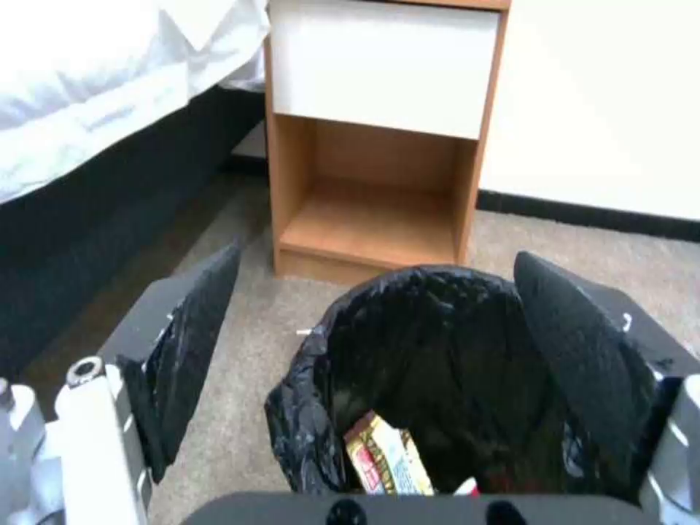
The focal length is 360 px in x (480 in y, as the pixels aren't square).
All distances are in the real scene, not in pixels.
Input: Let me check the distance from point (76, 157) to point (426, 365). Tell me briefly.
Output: Looks like 38.6 cm.
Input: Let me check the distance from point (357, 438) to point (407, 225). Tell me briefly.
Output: Looks like 51.4 cm.
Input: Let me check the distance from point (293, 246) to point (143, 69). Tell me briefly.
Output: Looks like 41.1 cm.
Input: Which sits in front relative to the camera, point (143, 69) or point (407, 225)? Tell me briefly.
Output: Point (143, 69) is closer to the camera.
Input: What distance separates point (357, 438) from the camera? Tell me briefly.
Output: 38.1 cm.
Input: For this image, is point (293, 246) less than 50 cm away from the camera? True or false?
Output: False
